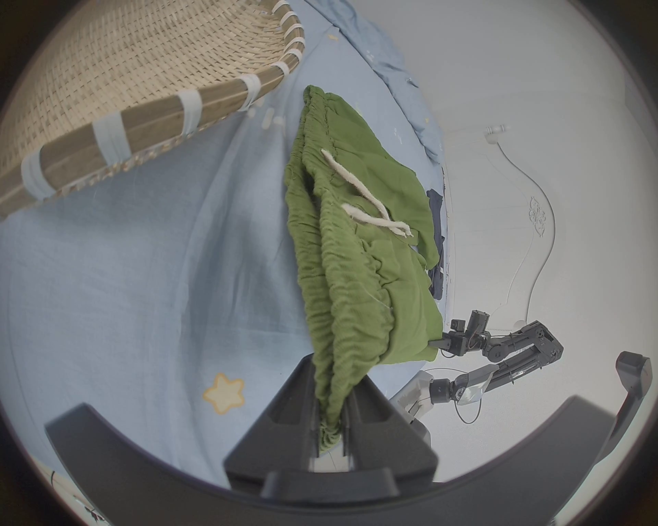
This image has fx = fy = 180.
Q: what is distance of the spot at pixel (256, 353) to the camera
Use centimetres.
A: about 13.1 cm
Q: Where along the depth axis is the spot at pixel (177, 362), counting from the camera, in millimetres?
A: about 84 mm
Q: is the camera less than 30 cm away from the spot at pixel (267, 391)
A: yes
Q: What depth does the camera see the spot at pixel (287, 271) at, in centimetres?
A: about 15.7 cm
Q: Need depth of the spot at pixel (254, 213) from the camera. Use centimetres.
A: about 13.2 cm
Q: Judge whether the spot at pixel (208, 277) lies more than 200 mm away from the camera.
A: no
